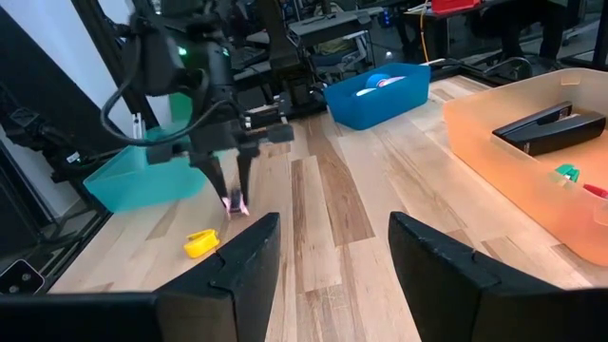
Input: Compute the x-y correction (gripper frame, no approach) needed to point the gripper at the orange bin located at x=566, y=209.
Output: Right: 190 mm / down: 55 mm.
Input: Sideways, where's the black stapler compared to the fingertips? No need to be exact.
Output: Right: 272 mm.
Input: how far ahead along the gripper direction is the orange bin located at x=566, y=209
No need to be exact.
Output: Roughly 117 mm.
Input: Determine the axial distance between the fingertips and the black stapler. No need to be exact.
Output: Roughly 258 mm.
